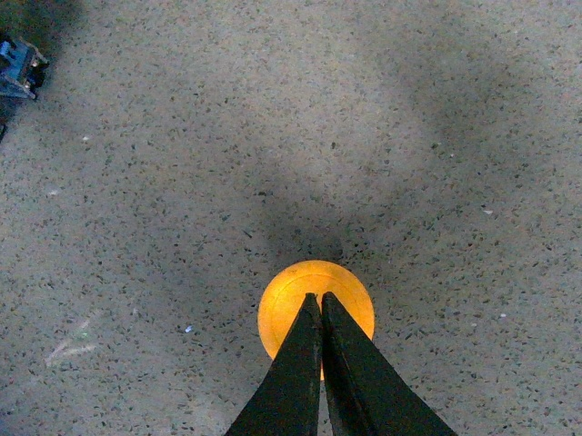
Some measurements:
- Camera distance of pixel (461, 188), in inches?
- Around 7.8 inches
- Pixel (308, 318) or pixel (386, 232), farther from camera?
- Pixel (386, 232)
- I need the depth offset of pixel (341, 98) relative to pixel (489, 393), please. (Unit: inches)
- Around 1.7 inches
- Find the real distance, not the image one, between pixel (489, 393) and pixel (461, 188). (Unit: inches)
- Around 4.1 inches
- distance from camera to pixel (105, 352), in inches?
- Around 7.4 inches
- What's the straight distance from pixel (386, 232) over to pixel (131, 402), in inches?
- Around 6.2 inches
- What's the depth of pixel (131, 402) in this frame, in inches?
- Around 7.1 inches
